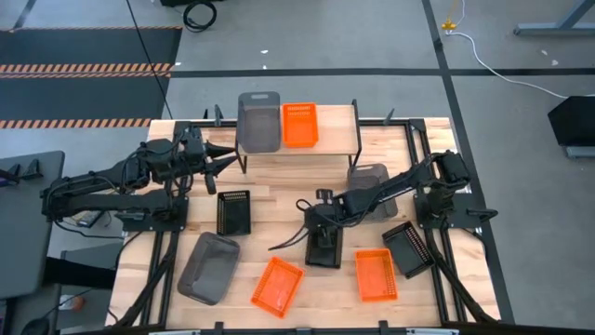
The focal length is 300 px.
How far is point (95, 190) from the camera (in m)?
0.73
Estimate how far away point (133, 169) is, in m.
0.71
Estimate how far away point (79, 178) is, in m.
0.72
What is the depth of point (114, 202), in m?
0.84
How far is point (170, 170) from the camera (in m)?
0.73
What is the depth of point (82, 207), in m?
0.80
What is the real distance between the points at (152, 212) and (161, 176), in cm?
23.2
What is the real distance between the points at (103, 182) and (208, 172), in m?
0.25
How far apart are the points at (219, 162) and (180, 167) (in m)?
0.10
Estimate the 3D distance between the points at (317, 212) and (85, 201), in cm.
62.8
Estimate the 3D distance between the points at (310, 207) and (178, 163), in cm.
36.3
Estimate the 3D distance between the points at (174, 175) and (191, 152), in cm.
9.4
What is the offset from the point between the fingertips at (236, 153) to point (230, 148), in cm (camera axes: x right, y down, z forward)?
-1.7, -1.2, -0.5
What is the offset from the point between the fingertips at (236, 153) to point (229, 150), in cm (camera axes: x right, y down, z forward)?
-2.0, -0.7, -0.2
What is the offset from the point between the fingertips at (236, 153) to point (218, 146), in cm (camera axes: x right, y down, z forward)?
-4.7, -1.7, -1.4
